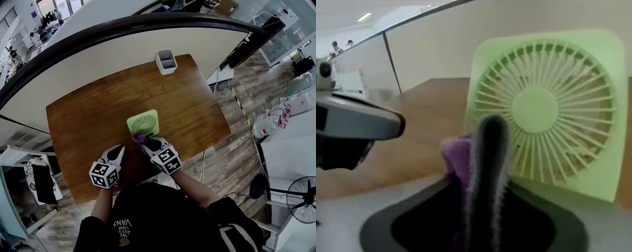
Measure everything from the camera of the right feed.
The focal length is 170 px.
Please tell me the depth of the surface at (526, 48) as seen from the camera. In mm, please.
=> It's 122 millimeters away.
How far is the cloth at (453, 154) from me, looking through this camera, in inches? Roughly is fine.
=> About 4 inches from the camera.
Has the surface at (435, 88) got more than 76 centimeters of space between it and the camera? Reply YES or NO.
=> NO
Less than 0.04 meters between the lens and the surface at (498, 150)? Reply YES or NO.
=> NO
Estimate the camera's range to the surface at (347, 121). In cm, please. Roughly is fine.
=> 12 centimeters or so.
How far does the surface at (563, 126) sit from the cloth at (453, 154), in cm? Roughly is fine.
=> About 8 centimeters.
